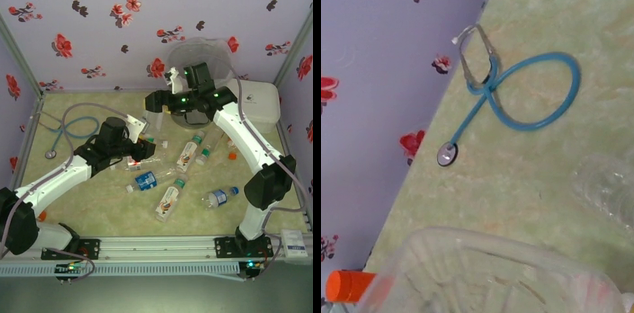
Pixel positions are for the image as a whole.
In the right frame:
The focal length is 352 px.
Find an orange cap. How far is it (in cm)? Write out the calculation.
Pixel: (350, 285)
Edges: (349, 302), (351, 271)
Apparent span = √((351 − 349)² + (302 − 271)²) = 31 px
Physical span ≈ 5.1 cm
Distance from the camera = focal length × physical span ÷ apparent span = 352 × 5.1 ÷ 31 = 57.9 cm
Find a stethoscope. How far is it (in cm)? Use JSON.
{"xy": [529, 96], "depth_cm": 51.5}
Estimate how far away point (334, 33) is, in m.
0.591
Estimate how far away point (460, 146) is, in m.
0.597
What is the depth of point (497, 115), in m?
0.544
